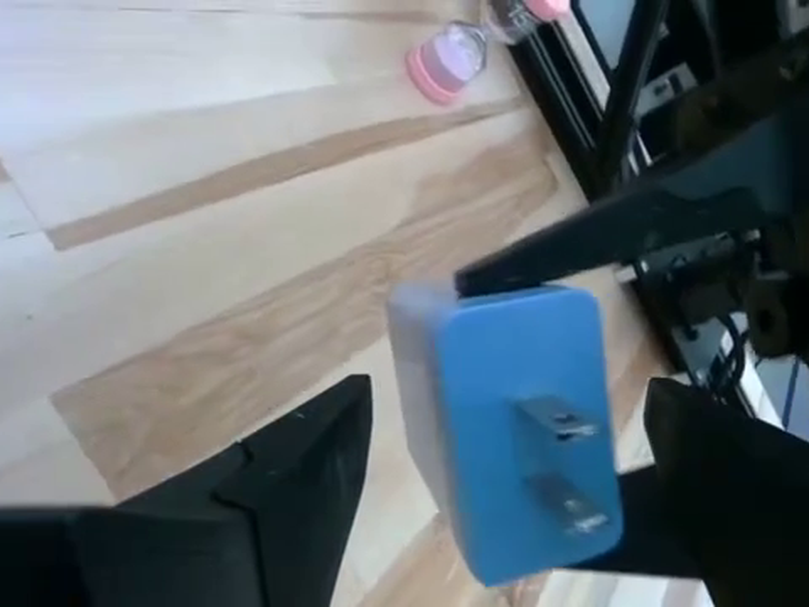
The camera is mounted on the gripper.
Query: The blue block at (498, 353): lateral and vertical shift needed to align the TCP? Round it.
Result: 0cm to the left and 2cm up
